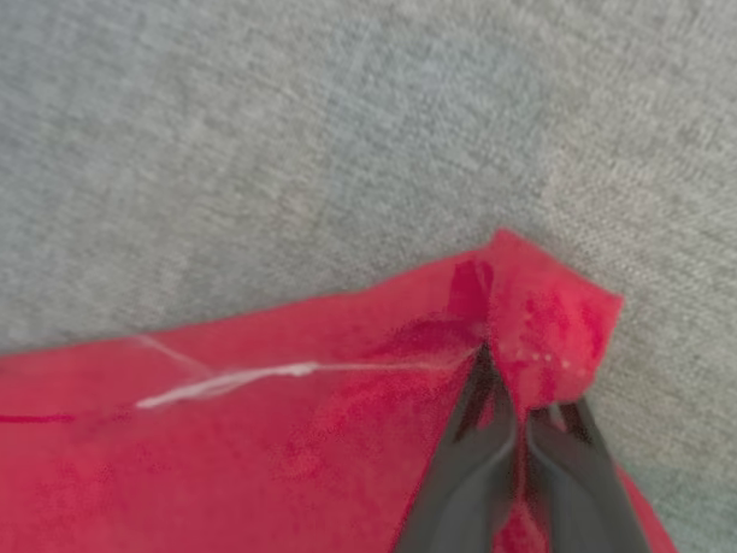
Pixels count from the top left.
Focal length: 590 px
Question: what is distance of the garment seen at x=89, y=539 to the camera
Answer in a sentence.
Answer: From where the picture was taken, the garment seen at x=89, y=539 is about 105 mm away.

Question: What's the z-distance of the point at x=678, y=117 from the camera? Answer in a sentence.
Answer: In this image, the depth of the point at x=678, y=117 is roughly 84 mm.

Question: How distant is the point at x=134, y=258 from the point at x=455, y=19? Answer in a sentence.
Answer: A straight line from the point at x=455, y=19 to the point at x=134, y=258 would be 62 mm long.

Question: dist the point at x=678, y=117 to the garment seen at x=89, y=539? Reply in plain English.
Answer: Straight-line distance, the point at x=678, y=117 to the garment seen at x=89, y=539: 117 mm.

